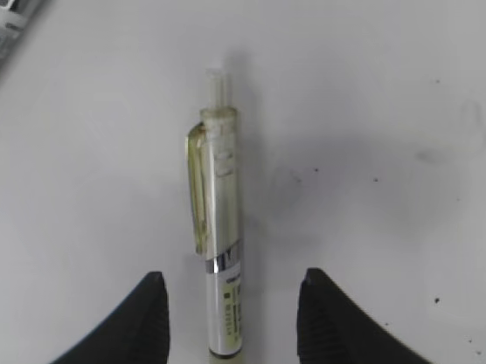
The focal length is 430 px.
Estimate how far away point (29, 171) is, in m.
0.14
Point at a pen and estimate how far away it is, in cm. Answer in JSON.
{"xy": [212, 140], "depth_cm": 12.5}
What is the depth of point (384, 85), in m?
0.13
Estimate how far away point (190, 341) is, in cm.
15.8
